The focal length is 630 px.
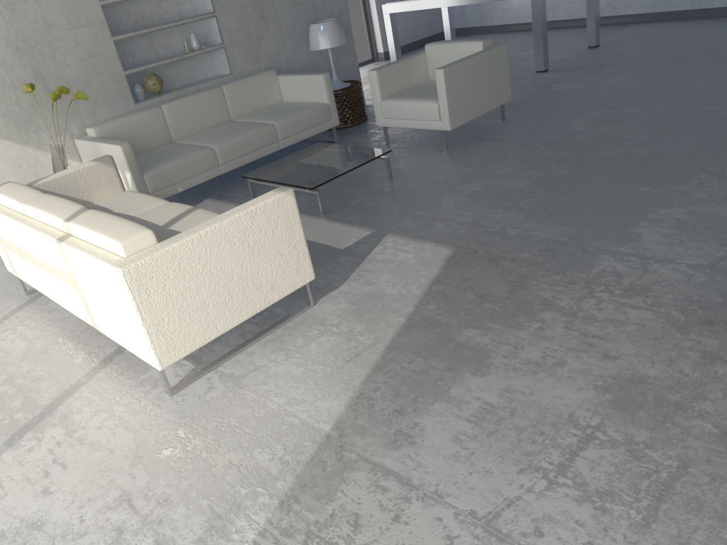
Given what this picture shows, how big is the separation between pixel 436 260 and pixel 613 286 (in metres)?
0.85

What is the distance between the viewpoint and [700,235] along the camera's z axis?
2.84 meters

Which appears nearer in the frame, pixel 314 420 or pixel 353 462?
pixel 353 462

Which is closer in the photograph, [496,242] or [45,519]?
[45,519]

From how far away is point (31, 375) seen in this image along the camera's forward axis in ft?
9.36

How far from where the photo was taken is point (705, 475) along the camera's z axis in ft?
5.55

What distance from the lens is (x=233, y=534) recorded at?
1812mm

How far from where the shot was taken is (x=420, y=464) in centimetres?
192

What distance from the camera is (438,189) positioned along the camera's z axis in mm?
3984

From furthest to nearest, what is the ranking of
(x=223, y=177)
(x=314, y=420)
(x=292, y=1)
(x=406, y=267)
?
(x=292, y=1), (x=223, y=177), (x=406, y=267), (x=314, y=420)

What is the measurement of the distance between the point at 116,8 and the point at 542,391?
4.49 meters

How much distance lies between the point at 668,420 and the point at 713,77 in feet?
13.8

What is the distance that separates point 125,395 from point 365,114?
4110 millimetres

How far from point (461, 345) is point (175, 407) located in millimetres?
1127

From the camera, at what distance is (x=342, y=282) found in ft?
10.1

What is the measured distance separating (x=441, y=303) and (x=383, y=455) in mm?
919

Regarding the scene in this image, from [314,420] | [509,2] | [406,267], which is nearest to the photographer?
[314,420]

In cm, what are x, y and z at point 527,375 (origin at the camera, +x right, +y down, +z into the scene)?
(57, 36, 220)

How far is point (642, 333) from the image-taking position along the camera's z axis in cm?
228

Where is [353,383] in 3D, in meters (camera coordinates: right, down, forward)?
(-0.04, 0.41, 2.34)

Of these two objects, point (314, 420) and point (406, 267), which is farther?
point (406, 267)

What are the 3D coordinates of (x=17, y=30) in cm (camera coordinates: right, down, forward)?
(-235, -164, 427)

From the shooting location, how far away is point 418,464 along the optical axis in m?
1.92
